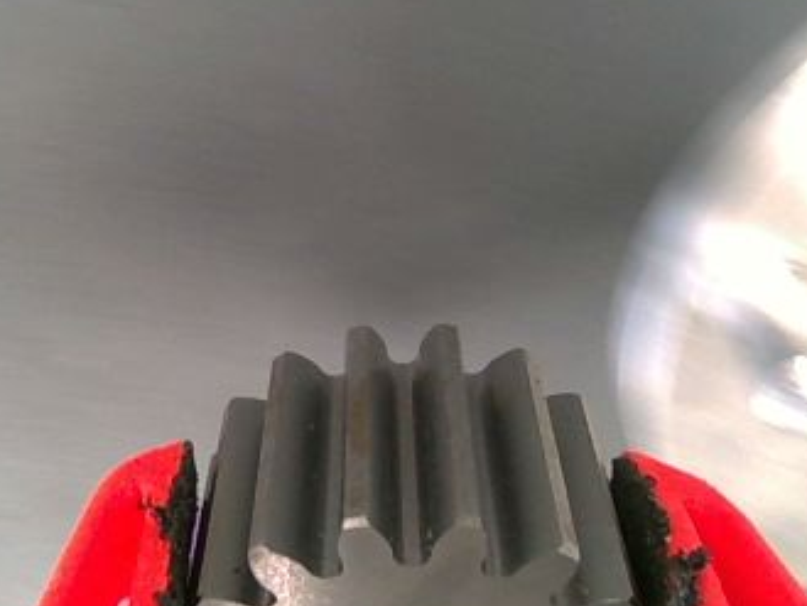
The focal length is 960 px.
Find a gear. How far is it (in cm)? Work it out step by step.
Position in the image: (418, 585)
Opposite edges: (196, 568), (623, 556)
Apparent size = sqrt((623 - 196)**2 + (568 - 556)**2) = 427 px
True size ~ 3.7 cm
Depth = focal length * true size / apparent size = 960 * 3.7 / 427 = 8.3 cm
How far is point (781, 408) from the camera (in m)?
0.16
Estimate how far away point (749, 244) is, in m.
0.14
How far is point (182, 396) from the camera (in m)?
0.16
